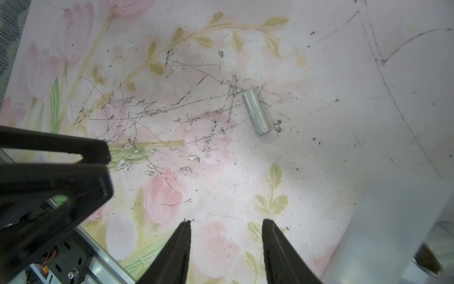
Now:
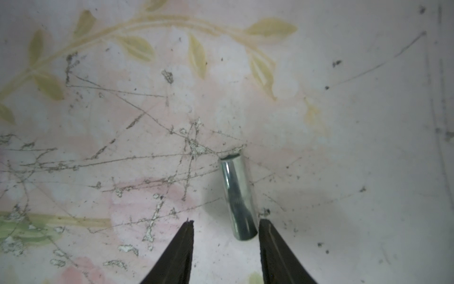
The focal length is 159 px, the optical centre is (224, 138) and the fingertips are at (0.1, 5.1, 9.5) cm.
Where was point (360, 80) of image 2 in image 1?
[326, 39]
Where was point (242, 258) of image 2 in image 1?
[265, 154]
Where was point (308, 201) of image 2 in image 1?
[304, 112]
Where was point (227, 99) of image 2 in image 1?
[253, 60]
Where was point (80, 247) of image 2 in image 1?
[164, 161]
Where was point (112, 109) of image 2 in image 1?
[189, 75]
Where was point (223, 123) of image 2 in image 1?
[251, 73]
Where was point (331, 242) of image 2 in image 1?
[321, 136]
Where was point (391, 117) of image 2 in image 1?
[347, 56]
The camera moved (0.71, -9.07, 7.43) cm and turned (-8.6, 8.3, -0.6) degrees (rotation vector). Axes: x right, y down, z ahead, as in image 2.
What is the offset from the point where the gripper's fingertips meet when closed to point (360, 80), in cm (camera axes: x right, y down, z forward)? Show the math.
Match in image 1: (326, 39)
Lens distortion: small, but non-square pixels can throw off triangulation
Depth by eye: about 9.2 cm
Right of the camera: about 7.9 cm
Down from the camera: about -3.1 cm
Offset = (right, down, depth) - fingertips = (7.9, -3.1, 9.2) - (0.1, 5.1, 9.5) = (7.8, -8.2, -0.3) cm
Between the fingers? no
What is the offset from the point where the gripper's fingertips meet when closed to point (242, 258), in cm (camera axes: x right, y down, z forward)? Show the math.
Match in image 1: (265, 154)
Lens distortion: small
Corrected for the turn = (265, 154) rotated by (8.6, -8.3, 0.6) degrees = (241, 130)
Disparity in y = 130 - 258 = -128 px
Pixels from centre = 130 - 138 = -8 px
Depth = (focal length * move down - pixels from centre * move ahead) / disparity = (159 * (-9.07) - (-8) * 7.43) / (-128) = (-1442.13 - (-59.44)) / (-128) = -1382.69 / (-128) = 10.8 cm
Right of the camera: about 1.2 cm
Down from the camera: about 7.6 cm
Offset = (right, down, depth) - fingertips = (1.2, 7.6, 10.8) - (0.1, 5.1, 9.5) = (1.1, 2.5, 1.3) cm
Between the fingers? no
